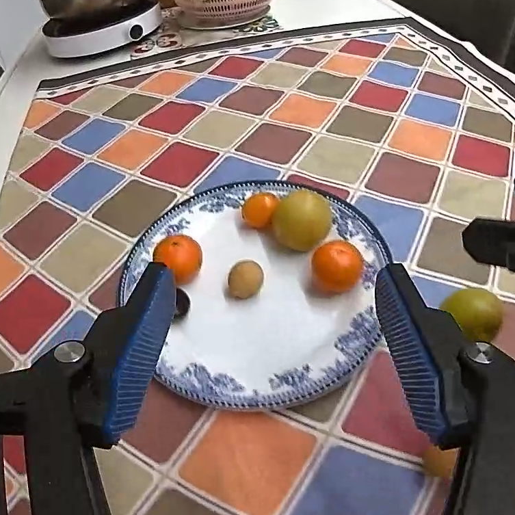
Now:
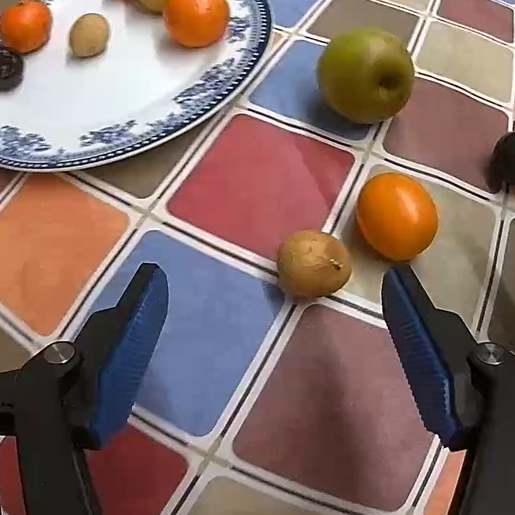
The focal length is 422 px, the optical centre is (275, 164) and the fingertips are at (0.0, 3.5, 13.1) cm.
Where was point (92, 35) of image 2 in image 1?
[250, 280]
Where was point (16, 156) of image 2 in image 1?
[216, 396]
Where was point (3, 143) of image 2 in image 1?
[197, 381]
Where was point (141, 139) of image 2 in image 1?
[321, 384]
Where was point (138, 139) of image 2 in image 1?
[318, 383]
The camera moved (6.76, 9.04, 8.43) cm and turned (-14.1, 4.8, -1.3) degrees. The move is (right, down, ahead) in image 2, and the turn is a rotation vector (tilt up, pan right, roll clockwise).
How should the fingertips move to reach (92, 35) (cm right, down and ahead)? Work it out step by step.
Same point in image 1: (250, 280)
Lens distortion: too large to triangulate
Depth ≈ 23.4 cm
Right of the camera ≈ -11.3 cm
Down from the camera ≈ -8.0 cm
Offset = (right, down, depth) - fingertips = (-11.3, -8.0, 23.4) - (0.0, 3.5, 13.1) = (-11.3, -11.5, 10.3) cm
Between the fingers? no
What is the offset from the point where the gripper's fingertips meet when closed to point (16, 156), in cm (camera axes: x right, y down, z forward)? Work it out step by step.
Same point in image 1: (216, 396)
Lens distortion: too large to triangulate
Depth ≈ 18.3 cm
Right of the camera ≈ -13.0 cm
Down from the camera ≈ -0.4 cm
Offset = (right, down, depth) - fingertips = (-13.0, -0.4, 18.3) - (0.0, 3.5, 13.1) = (-13.0, -3.9, 5.2) cm
Between the fingers? no
